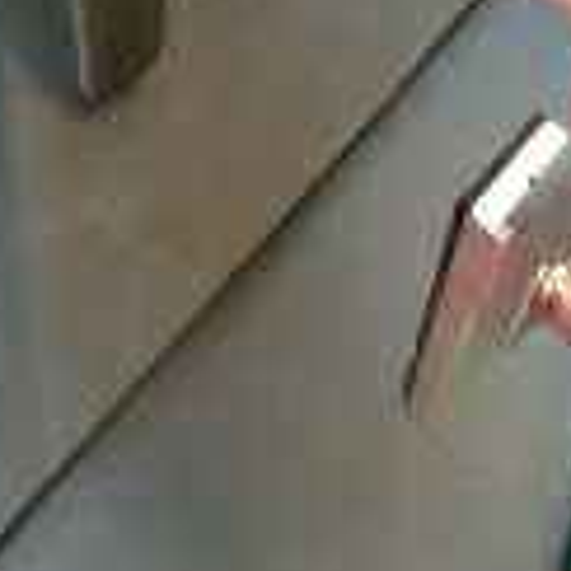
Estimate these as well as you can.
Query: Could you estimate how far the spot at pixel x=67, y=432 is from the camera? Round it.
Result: 16 centimeters.
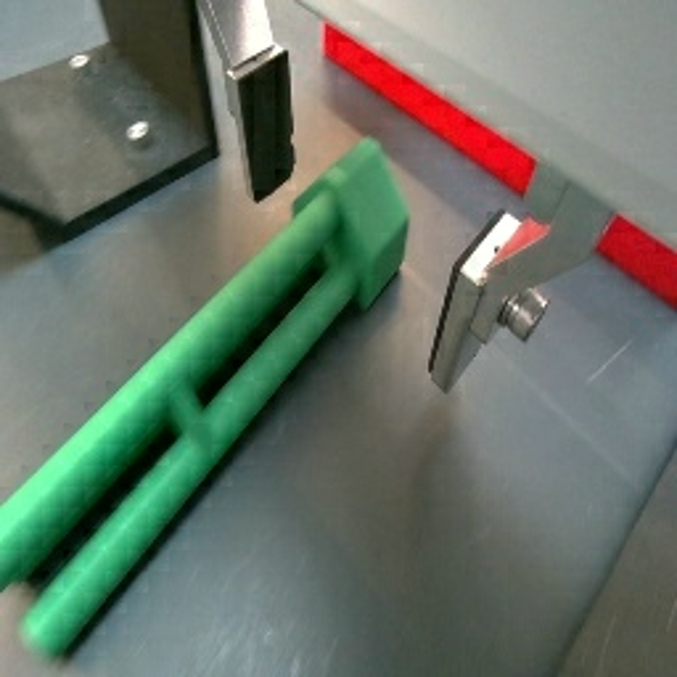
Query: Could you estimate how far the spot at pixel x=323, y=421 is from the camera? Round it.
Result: 14 centimeters.
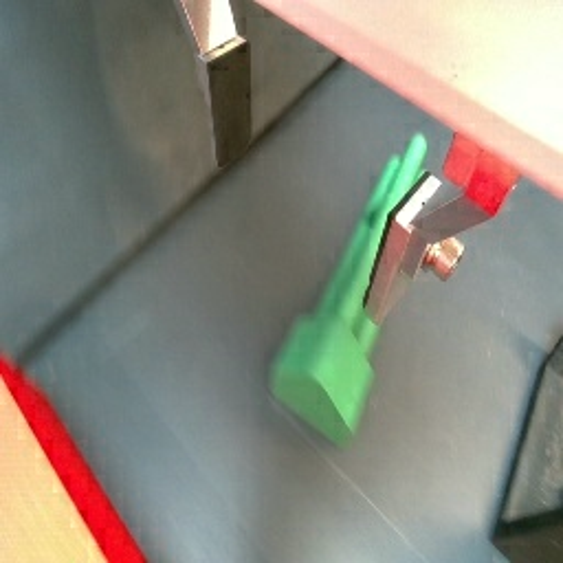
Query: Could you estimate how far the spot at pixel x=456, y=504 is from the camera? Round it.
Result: 15 centimeters.
